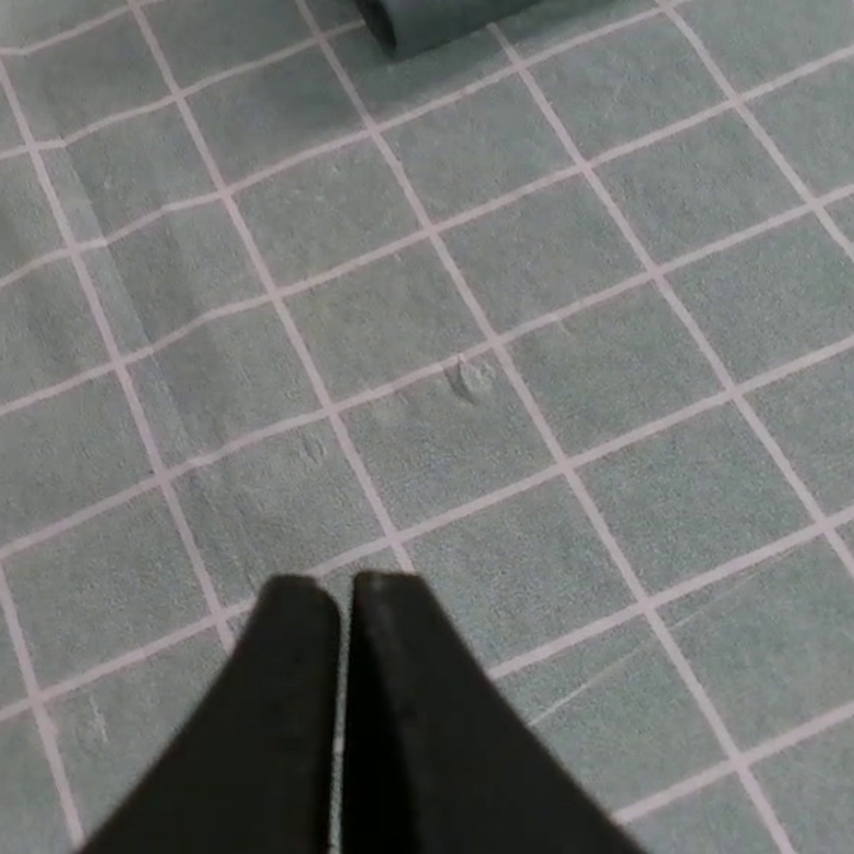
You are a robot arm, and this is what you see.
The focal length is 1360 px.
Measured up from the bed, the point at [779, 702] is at 0.0cm.
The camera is 32.2cm above the bed.
